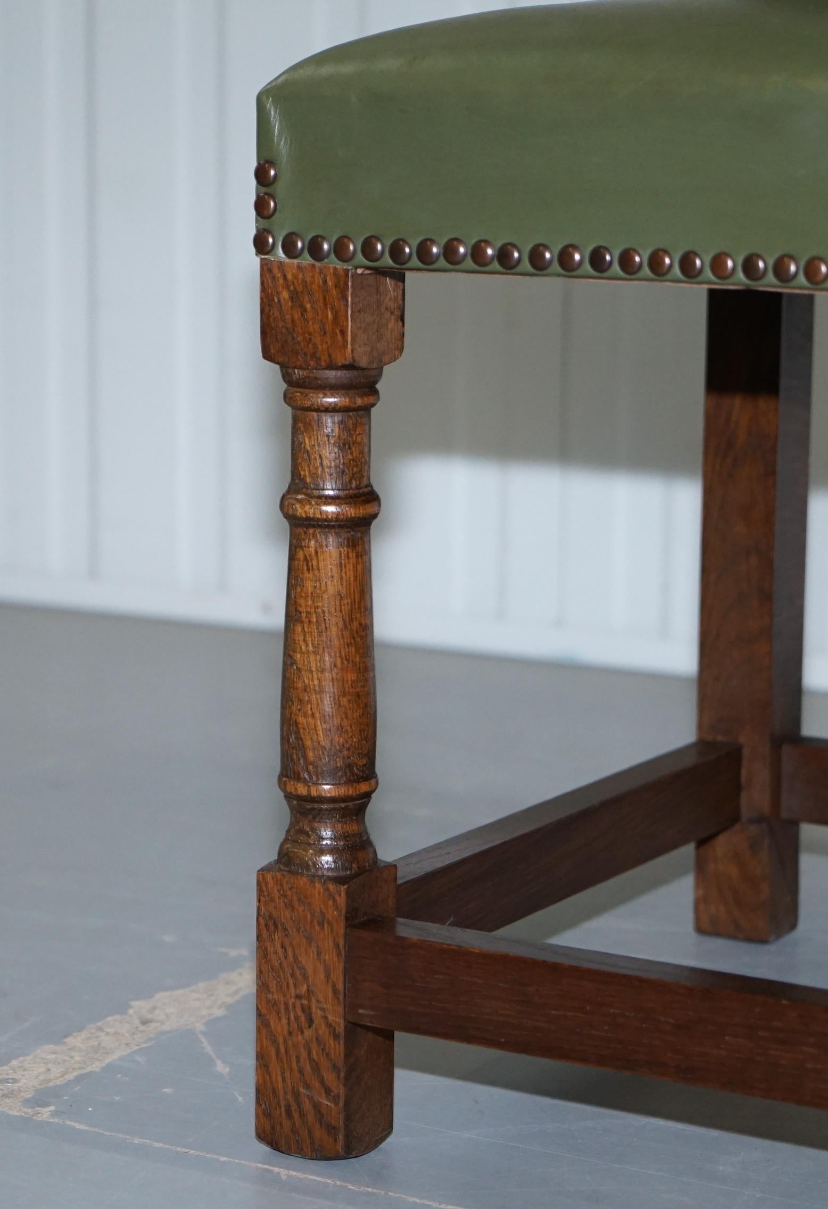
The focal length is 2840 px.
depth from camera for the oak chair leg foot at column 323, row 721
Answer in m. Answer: 1.195 m.
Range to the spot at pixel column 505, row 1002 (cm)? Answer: 116.1 cm.
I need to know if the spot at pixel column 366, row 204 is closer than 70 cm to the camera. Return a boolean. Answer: False
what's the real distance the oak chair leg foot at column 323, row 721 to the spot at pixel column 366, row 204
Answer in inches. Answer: 8.6 in.
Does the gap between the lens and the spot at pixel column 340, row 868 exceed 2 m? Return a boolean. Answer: False
